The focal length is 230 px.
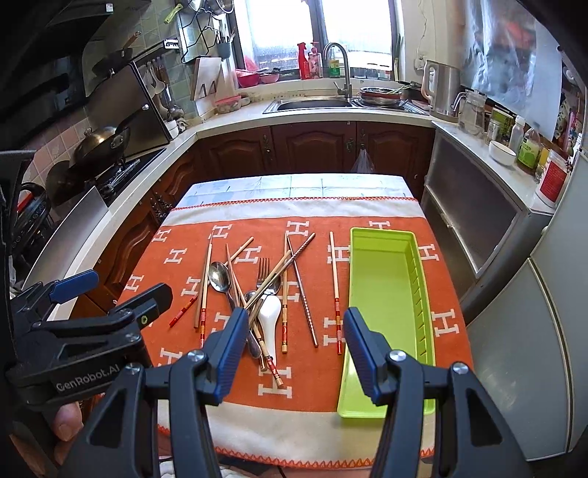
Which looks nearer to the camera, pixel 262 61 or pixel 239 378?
pixel 239 378

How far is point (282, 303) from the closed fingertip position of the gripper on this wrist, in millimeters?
220

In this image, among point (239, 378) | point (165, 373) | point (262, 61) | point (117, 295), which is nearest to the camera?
point (165, 373)

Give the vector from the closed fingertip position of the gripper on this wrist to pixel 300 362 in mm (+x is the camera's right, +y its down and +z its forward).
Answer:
(7, 113, 154)

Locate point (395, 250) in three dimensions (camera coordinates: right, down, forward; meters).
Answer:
(0.188, -0.005, 0.390)

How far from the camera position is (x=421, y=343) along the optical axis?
258mm

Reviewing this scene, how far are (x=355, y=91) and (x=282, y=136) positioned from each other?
68.6cm

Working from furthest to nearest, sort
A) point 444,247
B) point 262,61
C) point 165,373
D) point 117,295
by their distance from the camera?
1. point 262,61
2. point 444,247
3. point 117,295
4. point 165,373

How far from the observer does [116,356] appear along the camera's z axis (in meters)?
0.068

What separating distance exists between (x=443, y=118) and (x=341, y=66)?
716 millimetres

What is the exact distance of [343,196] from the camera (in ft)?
1.746

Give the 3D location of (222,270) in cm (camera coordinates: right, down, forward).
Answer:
(-12.9, 3.0, 39.1)

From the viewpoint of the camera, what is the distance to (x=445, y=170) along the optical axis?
73.9 cm

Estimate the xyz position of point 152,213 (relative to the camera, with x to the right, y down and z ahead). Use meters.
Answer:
(-0.475, -0.134, 0.638)

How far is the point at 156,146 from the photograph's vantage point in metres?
0.818

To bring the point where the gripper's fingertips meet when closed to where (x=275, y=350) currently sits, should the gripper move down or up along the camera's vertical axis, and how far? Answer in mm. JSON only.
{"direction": "down", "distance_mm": 101}

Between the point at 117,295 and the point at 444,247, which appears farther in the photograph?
the point at 444,247

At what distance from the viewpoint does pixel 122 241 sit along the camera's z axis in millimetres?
502

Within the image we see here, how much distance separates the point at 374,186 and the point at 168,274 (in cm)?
54.1

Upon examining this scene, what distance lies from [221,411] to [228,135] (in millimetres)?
991

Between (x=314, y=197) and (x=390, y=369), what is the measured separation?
0.492 metres

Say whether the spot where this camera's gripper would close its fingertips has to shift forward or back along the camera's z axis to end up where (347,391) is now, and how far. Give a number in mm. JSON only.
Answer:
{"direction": "forward", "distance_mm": 117}

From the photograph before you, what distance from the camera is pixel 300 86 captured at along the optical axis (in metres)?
1.116

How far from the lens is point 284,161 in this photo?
96.7cm

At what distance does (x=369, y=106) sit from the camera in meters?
0.853

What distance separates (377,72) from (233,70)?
0.919 m

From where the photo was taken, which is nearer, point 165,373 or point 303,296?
point 165,373
